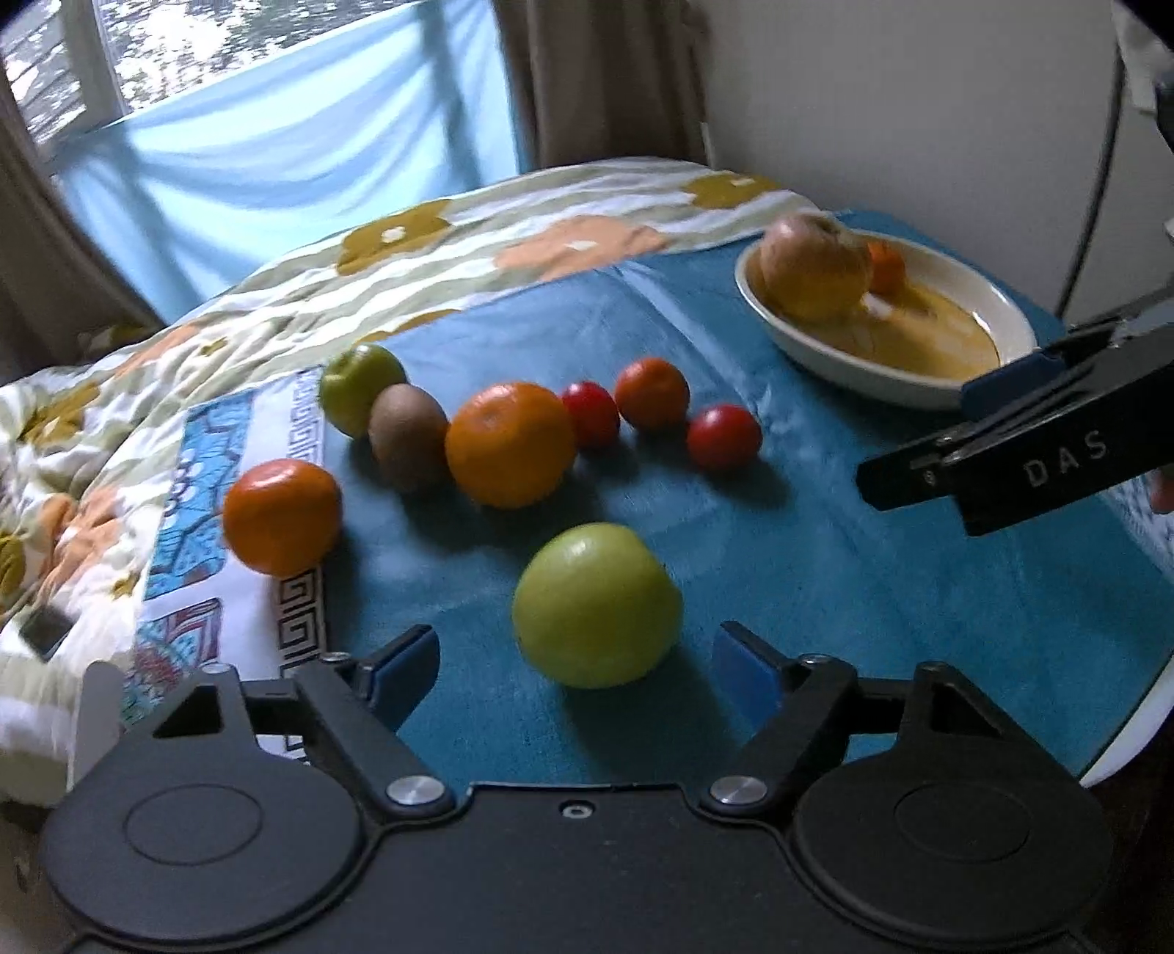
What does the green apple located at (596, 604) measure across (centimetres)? 5.2 centimetres
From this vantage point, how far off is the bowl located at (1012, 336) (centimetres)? 25.5 centimetres
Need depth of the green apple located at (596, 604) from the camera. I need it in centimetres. 16.0 centimetres
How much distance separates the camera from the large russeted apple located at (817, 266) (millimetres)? 268 millimetres
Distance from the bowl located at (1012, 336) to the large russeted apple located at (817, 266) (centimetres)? 14.7 centimetres
